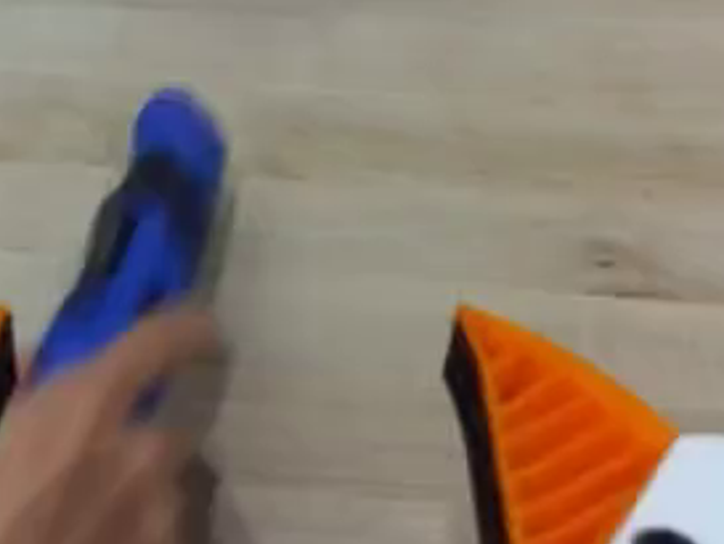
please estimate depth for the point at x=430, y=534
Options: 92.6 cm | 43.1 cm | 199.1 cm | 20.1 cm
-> 43.1 cm
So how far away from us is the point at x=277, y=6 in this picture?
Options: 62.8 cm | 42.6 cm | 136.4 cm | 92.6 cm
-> 42.6 cm
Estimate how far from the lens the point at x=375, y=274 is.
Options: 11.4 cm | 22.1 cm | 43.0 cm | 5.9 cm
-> 43.0 cm
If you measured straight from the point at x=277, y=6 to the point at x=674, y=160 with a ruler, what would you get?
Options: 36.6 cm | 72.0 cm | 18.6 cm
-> 18.6 cm
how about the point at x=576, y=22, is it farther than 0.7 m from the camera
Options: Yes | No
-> No
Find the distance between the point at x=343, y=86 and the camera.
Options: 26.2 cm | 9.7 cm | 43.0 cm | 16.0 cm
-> 43.0 cm
